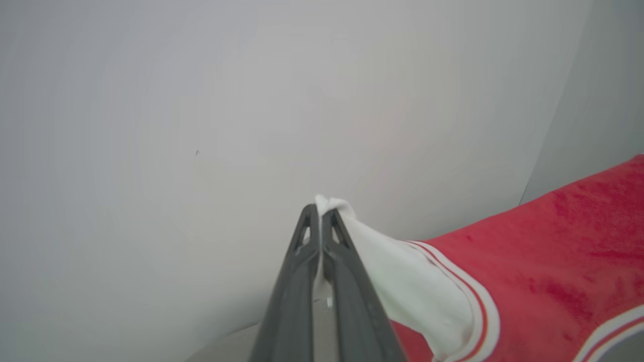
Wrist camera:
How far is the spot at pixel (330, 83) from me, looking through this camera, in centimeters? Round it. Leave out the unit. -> 36
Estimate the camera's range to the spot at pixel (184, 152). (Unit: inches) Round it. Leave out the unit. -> 14
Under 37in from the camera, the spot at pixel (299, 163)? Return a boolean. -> True
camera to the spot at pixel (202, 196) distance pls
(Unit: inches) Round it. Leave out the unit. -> 16
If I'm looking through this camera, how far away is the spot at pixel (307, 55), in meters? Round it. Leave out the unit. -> 0.34
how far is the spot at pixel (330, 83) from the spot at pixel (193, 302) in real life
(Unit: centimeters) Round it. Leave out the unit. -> 50
